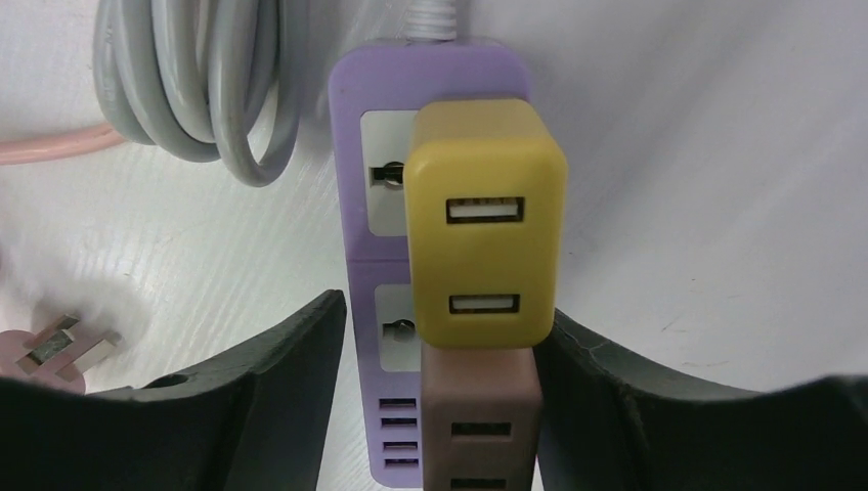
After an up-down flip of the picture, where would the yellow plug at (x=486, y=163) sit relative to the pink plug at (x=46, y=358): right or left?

right

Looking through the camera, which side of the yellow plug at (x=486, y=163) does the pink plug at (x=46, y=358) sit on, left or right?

left

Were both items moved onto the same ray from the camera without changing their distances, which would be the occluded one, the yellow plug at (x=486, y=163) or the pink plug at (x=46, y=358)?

the pink plug

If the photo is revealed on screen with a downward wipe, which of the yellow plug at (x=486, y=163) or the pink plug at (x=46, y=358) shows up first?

the yellow plug

